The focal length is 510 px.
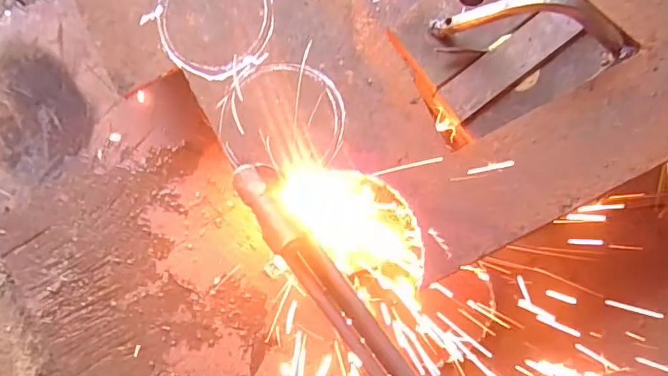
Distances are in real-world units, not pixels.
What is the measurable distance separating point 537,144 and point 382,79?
4.55 inches

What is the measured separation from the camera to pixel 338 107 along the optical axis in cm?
36.9

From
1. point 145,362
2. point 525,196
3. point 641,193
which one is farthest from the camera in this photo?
point 145,362

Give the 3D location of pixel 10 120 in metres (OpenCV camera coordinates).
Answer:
(-0.282, -0.059, 0.454)

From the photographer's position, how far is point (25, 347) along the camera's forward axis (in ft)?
1.54

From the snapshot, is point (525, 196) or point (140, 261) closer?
point (525, 196)

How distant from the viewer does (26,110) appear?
1.486ft

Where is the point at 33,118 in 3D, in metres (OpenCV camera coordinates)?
(-0.261, -0.060, 0.452)

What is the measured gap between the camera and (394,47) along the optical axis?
0.37 m

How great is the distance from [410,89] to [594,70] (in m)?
0.13

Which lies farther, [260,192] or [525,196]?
[525,196]

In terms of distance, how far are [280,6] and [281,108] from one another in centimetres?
7.8

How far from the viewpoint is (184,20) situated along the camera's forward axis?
1.300 feet

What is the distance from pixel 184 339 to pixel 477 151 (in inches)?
10.90

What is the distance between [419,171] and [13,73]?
0.36 meters

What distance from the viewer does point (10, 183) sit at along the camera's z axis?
1.475ft

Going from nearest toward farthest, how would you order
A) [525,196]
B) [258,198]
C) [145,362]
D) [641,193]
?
[258,198] < [525,196] < [641,193] < [145,362]

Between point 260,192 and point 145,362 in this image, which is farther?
point 145,362

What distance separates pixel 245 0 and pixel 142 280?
0.24m

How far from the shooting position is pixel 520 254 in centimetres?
40.8

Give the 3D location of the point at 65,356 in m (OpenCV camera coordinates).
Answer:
(-0.223, 0.140, 0.429)

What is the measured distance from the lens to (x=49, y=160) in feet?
1.47

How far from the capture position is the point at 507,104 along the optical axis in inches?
14.25
